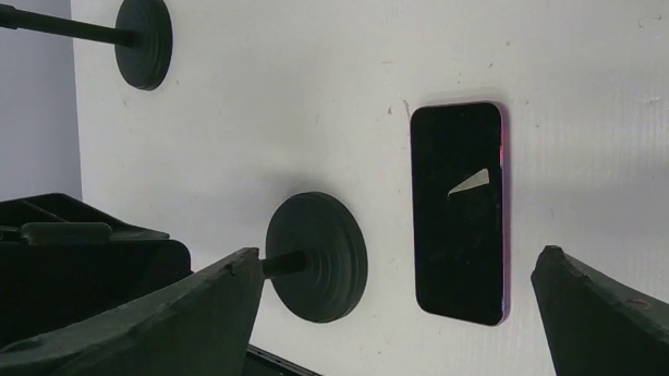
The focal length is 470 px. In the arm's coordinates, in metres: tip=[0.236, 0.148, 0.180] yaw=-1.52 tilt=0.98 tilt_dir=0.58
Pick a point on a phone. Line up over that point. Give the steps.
Phone: pixel (457, 130)
Where the gripper would land: (568, 210)
Offset right in the image ≈ -0.071 m
Offset up in the image ≈ 0.050 m
Image right, in the arm's axes = (cos(yaw), sin(yaw)) = (cos(-1.52), sin(-1.52)) = (0.051, -0.999)
Image up, in the arm's axes = (-sin(yaw), cos(yaw)) = (0.999, 0.051)
Move = offset right · image right + offset up · image up = -0.071 · (0.051, -0.999) + 0.050 · (0.999, 0.051) = (0.046, 0.073) m
Goal = tip + move = (0.236, 0.148) + (0.046, 0.073) = (0.282, 0.221) m
Distance to move = √(0.046² + 0.073²) = 0.086 m
Lined up before moving (within 0.02 m)? 0.086 ≥ 0.02, so no
